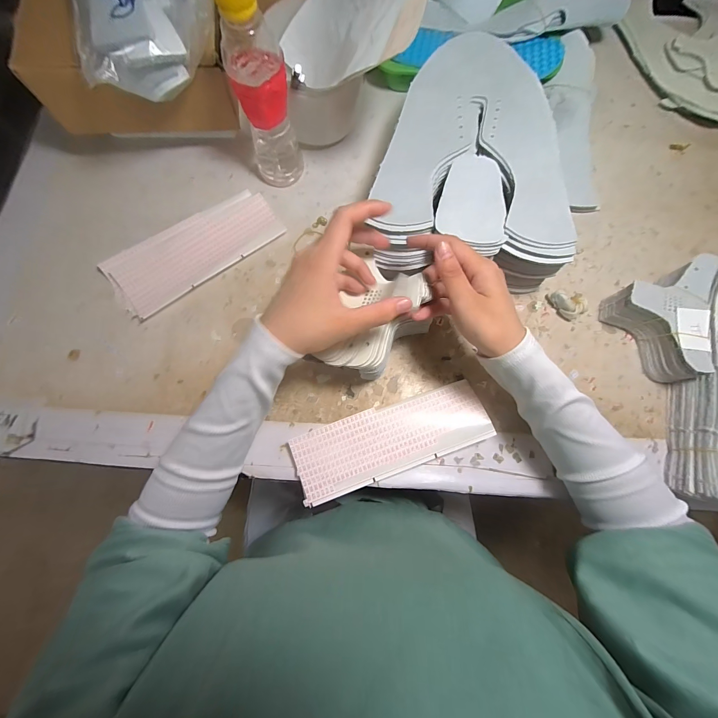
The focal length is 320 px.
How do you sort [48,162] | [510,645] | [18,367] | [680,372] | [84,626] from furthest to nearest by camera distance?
[48,162] > [18,367] > [680,372] > [84,626] > [510,645]

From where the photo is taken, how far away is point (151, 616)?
205 mm

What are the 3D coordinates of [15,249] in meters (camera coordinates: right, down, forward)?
(-0.434, -0.138, 0.400)

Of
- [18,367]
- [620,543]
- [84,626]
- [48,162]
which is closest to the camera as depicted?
[84,626]

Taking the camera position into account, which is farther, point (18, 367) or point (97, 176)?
point (97, 176)

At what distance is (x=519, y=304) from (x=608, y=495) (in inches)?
8.54

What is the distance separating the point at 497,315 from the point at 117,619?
13.13 inches

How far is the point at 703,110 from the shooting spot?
0.428 meters

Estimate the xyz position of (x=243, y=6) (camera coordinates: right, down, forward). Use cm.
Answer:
(-9.4, -28.8, 25.8)

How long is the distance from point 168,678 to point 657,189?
0.688m

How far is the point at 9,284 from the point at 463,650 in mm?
591

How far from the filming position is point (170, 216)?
41.0 centimetres

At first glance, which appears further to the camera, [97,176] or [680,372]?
[97,176]

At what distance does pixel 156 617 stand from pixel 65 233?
0.446 m

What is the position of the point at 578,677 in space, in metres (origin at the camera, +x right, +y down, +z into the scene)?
(0.115, 0.166, 0.165)

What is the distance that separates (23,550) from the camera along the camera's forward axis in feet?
4.162

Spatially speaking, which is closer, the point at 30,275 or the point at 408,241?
the point at 408,241

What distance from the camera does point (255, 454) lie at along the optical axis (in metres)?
0.342

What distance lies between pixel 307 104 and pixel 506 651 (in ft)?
1.660

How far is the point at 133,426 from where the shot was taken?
34.9 cm

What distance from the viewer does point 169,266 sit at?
0.378 meters

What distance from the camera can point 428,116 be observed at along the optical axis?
1.146 feet

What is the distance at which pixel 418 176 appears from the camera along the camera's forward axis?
329 millimetres
